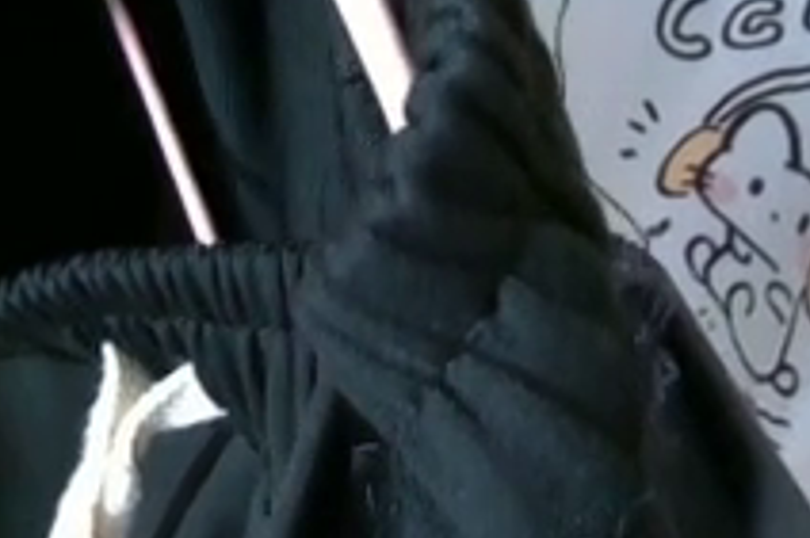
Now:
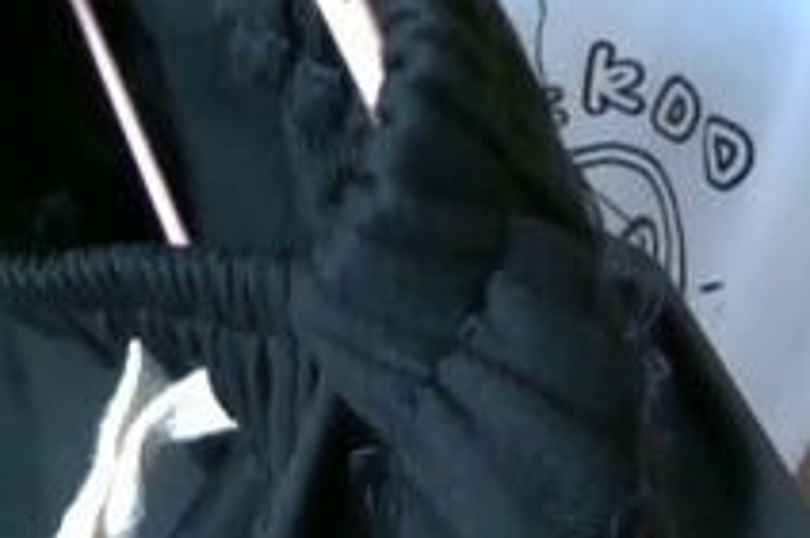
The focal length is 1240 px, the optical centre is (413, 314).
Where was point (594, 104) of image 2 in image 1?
out of view
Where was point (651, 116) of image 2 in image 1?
out of view
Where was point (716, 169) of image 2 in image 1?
out of view
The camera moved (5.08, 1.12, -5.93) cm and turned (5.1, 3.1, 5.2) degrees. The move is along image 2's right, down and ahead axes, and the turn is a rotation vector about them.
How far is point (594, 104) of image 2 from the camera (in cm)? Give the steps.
In image 1: out of view, so can't triangulate
Depth by eye ≈ 60.2 cm
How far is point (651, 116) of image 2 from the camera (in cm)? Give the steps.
In image 1: out of view, so can't triangulate
Depth by eye ≈ 59.9 cm
